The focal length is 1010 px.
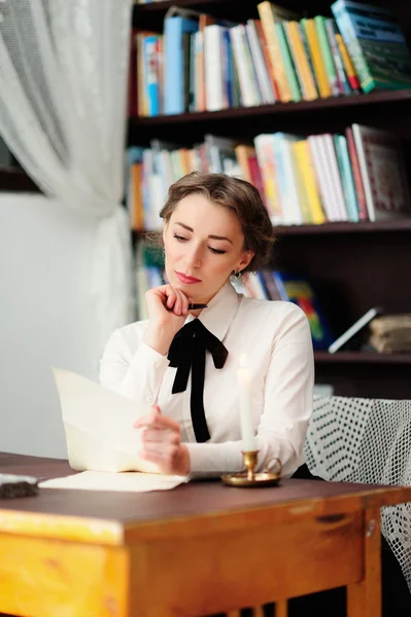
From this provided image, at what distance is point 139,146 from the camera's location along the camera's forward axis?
3.65 metres

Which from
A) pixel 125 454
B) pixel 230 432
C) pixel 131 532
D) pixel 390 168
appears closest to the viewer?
pixel 131 532

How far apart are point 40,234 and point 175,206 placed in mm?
1149

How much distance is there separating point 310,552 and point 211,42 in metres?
2.21

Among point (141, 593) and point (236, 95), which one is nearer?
point (141, 593)

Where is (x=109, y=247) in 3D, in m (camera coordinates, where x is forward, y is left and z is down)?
(3.33, 0.31, -0.20)

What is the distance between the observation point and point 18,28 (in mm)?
2959

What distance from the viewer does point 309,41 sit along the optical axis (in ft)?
10.1

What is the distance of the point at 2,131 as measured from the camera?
2.94m

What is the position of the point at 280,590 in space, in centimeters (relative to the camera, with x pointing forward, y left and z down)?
(136, -10, 38)

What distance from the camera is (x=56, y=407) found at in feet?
10.5

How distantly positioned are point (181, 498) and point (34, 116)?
1903mm

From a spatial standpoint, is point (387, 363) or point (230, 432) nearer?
point (230, 432)

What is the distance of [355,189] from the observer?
3.05 m

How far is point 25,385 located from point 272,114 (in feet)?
3.83

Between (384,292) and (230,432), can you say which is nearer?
(230,432)

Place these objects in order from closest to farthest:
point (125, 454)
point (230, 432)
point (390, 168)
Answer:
point (125, 454)
point (230, 432)
point (390, 168)

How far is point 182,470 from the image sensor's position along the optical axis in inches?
61.2

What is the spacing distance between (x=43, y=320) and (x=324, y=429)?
1.16m

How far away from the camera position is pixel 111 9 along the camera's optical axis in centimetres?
327

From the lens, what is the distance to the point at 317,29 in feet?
10.1

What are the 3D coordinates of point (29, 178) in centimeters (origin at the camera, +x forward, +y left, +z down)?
(312, 54, -40)

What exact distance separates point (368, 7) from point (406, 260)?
0.80 metres
